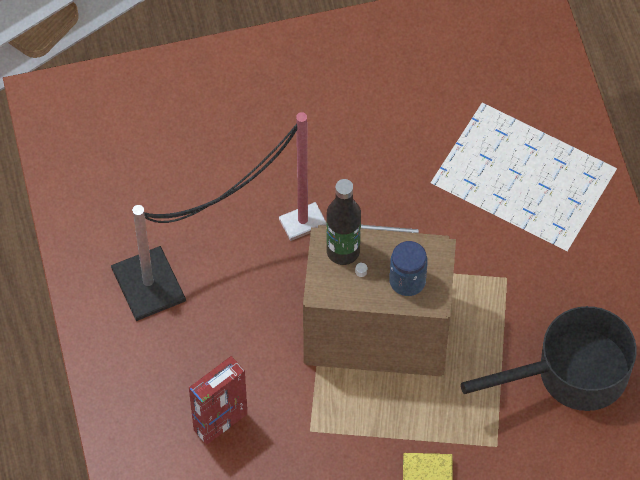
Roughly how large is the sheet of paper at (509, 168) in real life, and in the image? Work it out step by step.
Physical size ≈ 29.5 cm
Endpoints: (456, 142), (591, 209)
Size in pixels = √((591 - 456)² + (209 - 142)²) = 151 px
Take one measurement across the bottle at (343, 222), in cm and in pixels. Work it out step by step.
Physical size ≈ 5.7 cm
Endpoints: (327, 222), (360, 222)
Size in pixels = 360 - 327 = 33 px
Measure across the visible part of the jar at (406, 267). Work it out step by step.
Physical size ≈ 6.3 cm
Endpoints: (390, 267), (426, 269)
Size in pixels = √((426 - 390)² + (269 - 267)²) = 36 px
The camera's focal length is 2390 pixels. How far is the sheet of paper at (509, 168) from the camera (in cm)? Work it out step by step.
Distance = focal length × physical size / size in pixels = 2390 × 29.5 / 151 = 466.9 cm
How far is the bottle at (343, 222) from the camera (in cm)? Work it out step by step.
Distance = focal length × physical size / size in pixels = 2390 × 5.7 / 33 = 412.8 cm
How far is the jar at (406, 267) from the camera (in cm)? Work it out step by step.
Distance = focal length × physical size / size in pixels = 2390 × 6.3 / 36 = 418.2 cm
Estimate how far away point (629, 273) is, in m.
4.519
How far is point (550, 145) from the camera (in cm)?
465.1
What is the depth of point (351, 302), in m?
4.219
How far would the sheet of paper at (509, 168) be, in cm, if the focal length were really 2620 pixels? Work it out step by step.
Distance = focal length × physical size / size in pixels = 2620 × 29.5 / 151 = 511.9 cm
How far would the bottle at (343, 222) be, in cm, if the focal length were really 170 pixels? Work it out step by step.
Distance = focal length × physical size / size in pixels = 170 × 5.7 / 33 = 29.4 cm
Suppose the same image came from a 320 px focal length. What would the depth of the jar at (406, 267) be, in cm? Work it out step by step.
Distance = focal length × physical size / size in pixels = 320 × 6.3 / 36 = 56.0 cm
